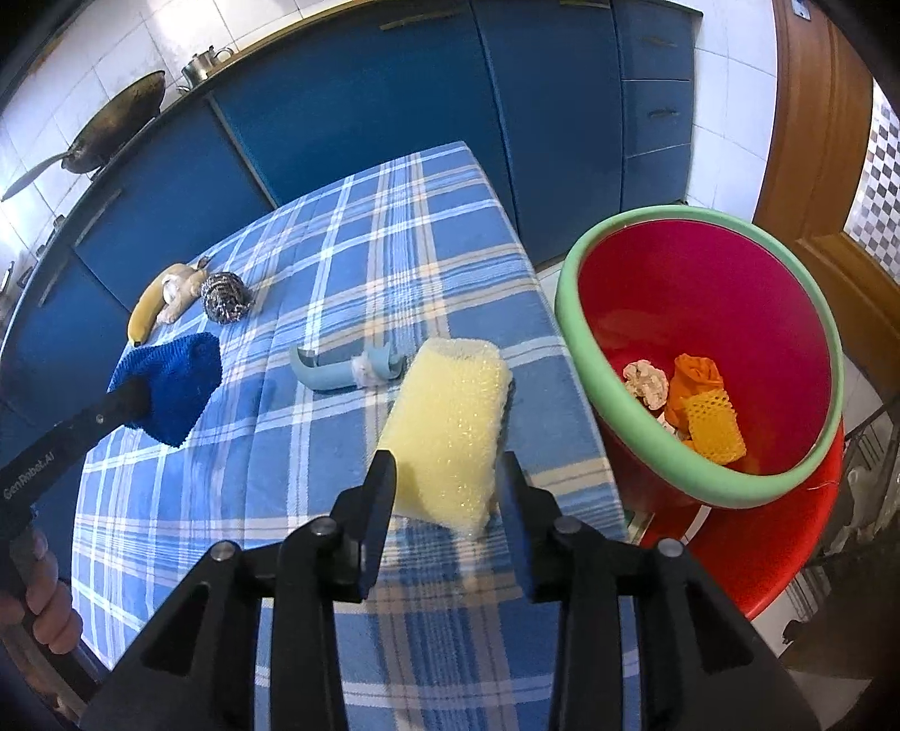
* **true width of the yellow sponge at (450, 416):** 0.050 metres
